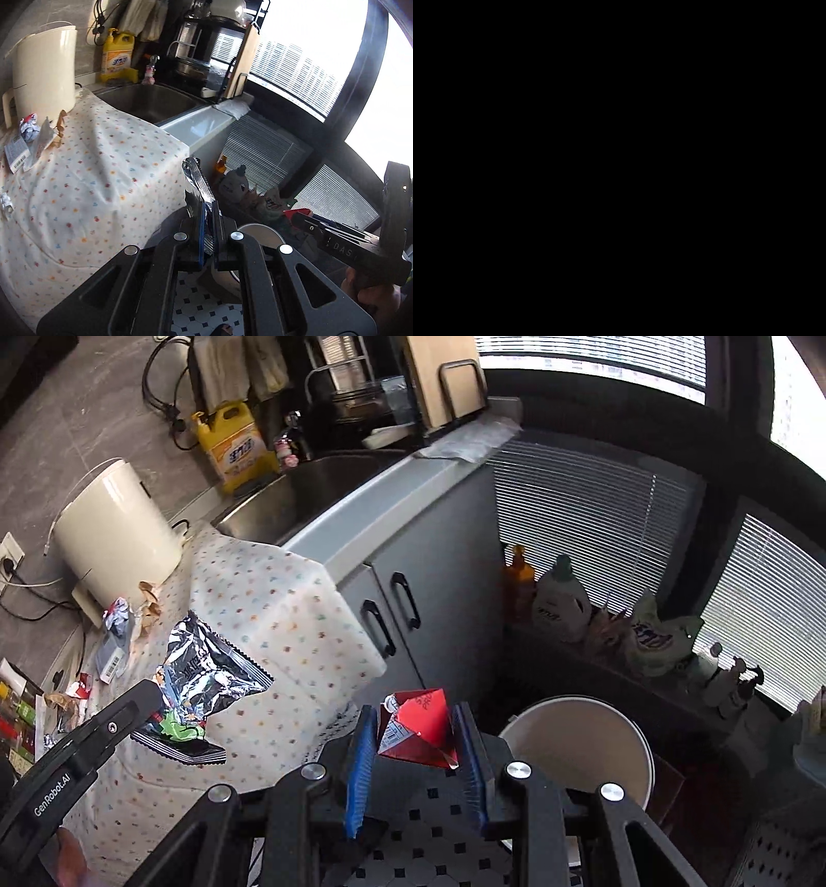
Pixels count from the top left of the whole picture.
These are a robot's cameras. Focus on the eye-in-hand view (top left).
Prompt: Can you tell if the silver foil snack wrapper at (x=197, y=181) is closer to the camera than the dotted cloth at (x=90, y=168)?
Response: Yes

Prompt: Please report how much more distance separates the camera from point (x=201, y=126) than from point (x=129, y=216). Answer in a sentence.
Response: Along the optical axis, point (x=201, y=126) lies beyond point (x=129, y=216) by 20.3 centimeters.

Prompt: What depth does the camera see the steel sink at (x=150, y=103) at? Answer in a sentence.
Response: In camera coordinates, the steel sink at (x=150, y=103) has a depth of 63.3 centimeters.

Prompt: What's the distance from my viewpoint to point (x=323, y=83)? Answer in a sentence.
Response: The depth at point (x=323, y=83) is 52.6 centimeters.

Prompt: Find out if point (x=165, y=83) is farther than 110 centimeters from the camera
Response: No

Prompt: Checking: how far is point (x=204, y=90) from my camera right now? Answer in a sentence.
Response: The distance between the camera and point (x=204, y=90) comes out to 47.3 centimeters.

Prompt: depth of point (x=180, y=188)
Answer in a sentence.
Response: Measured from the camera, point (x=180, y=188) is 37.3 centimeters away.

